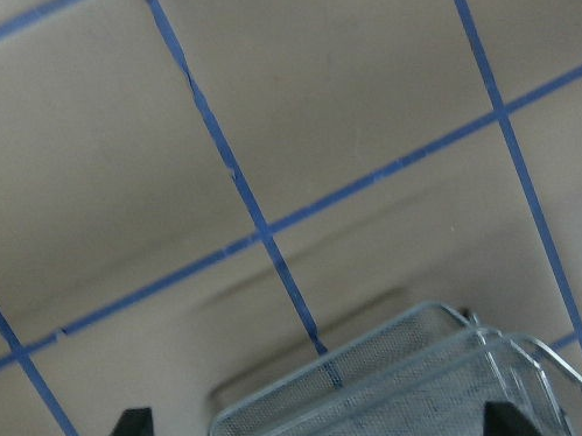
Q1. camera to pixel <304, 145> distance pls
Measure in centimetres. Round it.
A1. It's about 49 centimetres away.

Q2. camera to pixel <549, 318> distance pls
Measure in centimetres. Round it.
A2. It's about 56 centimetres away.

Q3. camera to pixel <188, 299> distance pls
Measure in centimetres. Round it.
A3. It's about 50 centimetres away.

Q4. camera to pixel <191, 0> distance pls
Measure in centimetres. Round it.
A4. It's about 46 centimetres away.

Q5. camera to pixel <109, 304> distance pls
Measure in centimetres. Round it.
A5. It's about 49 centimetres away.

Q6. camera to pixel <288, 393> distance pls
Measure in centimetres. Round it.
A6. It's about 53 centimetres away.

